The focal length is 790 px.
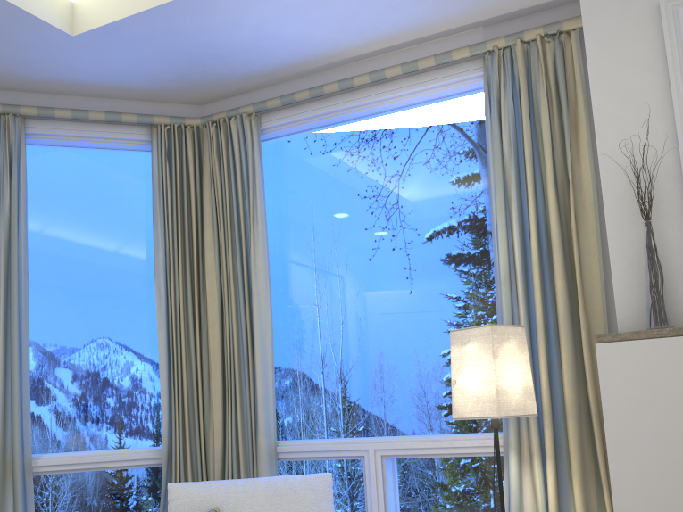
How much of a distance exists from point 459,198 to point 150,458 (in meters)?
1.81

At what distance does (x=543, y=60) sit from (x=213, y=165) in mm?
1586

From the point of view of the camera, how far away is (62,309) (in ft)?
11.9

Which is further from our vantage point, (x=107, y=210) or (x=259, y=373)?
(x=107, y=210)

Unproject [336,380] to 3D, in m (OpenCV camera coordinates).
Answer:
(-0.02, 0.56, 3.52)

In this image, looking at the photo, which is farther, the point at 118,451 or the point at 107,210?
the point at 107,210

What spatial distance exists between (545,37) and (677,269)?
44.8 inches

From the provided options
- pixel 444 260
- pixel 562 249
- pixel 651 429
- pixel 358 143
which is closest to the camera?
pixel 651 429

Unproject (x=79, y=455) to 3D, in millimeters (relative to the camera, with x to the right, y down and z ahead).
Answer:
(-1170, 890, 3454)

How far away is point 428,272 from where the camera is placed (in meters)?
3.41

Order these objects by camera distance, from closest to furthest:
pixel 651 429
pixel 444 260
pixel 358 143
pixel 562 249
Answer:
pixel 651 429 < pixel 562 249 < pixel 444 260 < pixel 358 143

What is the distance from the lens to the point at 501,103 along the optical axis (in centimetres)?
322

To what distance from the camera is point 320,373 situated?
11.7ft

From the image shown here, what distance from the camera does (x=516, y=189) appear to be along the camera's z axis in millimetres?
3127

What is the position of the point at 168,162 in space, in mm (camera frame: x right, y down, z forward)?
(-839, -451, 3817)

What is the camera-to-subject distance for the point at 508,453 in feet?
9.81

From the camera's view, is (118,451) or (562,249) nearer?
(562,249)

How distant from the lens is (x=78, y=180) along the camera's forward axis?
12.4 ft

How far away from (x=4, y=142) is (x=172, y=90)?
2.64ft

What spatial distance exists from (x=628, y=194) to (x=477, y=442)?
3.72 feet

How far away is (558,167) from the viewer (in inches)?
122

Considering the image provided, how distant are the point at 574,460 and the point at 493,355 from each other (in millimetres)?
543

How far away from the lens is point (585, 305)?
2.95 m
